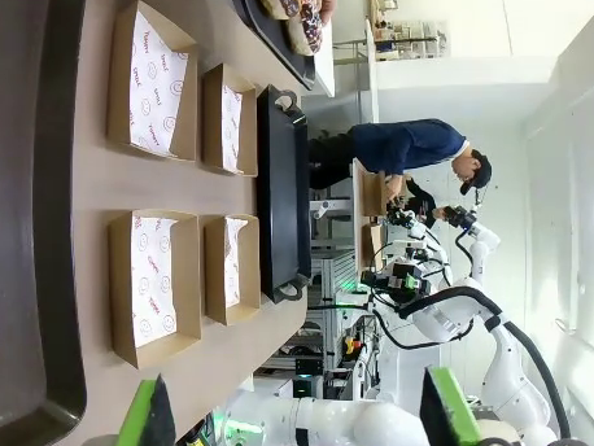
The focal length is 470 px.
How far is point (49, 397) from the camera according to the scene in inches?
12.29

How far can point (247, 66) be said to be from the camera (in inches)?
30.95

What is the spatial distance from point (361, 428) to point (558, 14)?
4.415 metres

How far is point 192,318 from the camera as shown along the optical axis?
20.77 inches

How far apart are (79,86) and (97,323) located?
211 millimetres

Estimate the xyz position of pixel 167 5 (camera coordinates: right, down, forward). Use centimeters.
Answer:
(-16.0, -26.8, 52.5)

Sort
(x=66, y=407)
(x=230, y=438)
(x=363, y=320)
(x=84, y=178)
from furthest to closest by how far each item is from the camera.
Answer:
(x=363, y=320) > (x=230, y=438) > (x=84, y=178) > (x=66, y=407)

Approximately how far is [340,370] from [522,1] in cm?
376.3

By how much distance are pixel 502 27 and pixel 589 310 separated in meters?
2.721

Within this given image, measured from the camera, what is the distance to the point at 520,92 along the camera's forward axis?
411.5 cm

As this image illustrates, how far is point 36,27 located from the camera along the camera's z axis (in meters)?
0.309

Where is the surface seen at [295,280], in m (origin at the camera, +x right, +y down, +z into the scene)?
(-0.004, 0.118, 0.958)

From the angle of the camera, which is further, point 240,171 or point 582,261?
point 582,261

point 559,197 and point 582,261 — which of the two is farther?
point 559,197

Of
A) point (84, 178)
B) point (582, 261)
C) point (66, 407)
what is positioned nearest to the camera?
point (66, 407)

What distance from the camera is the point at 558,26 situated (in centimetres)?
374.9

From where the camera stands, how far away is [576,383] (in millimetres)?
3348

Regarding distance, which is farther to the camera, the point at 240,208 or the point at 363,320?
the point at 363,320

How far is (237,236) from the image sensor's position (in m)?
0.699

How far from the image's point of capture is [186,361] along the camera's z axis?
0.551 meters

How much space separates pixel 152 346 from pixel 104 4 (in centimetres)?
35.3

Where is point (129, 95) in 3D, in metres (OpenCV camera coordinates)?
(-0.156, -0.119, 0.408)

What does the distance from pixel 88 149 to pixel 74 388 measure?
8.05 inches
